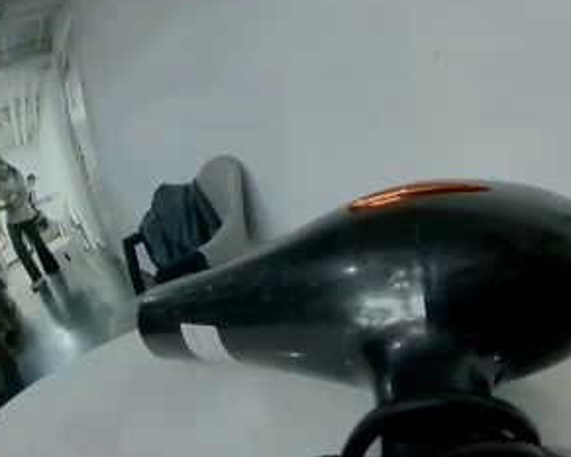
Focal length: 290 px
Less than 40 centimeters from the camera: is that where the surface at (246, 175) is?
no
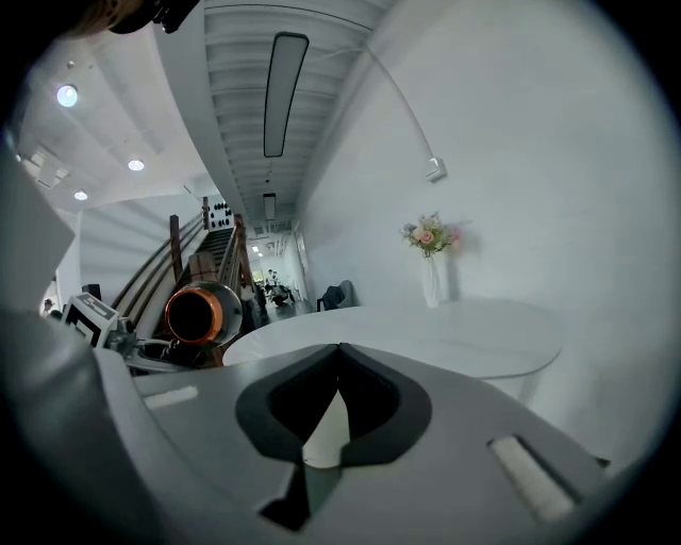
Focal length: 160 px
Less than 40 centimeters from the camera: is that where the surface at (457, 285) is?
no
